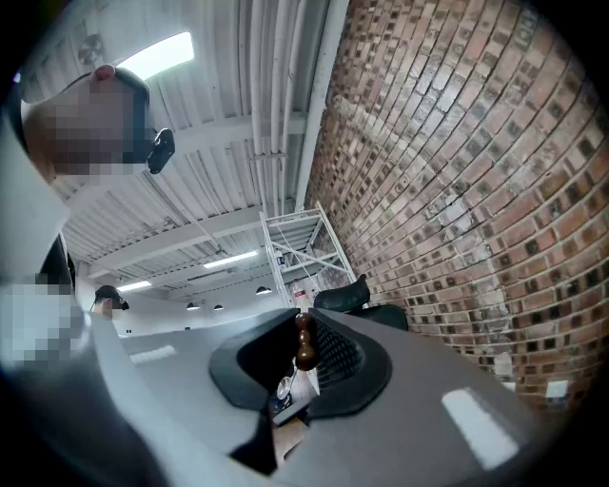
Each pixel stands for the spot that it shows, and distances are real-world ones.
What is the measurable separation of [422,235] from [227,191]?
2406mm

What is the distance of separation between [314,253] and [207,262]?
2886 millimetres

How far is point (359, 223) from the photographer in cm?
96.4

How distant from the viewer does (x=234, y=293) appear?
13.625ft

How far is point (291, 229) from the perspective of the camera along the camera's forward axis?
1.471m

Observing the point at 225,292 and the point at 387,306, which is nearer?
the point at 387,306

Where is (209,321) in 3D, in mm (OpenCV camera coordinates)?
(-3025, 2691, 3687)

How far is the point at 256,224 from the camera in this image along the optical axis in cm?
255.9

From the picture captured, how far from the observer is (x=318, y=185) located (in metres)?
1.397

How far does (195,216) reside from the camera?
2.173 metres

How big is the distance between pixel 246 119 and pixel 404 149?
1447 mm

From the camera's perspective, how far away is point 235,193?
7.055 feet

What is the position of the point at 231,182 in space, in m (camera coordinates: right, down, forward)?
(-1.090, -0.810, 1.928)

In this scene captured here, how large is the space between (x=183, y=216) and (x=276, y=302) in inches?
139.22

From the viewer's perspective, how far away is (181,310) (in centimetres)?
360.6

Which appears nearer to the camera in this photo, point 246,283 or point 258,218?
point 258,218

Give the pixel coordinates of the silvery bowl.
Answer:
(283,388)

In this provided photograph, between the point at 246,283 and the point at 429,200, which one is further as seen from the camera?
the point at 246,283
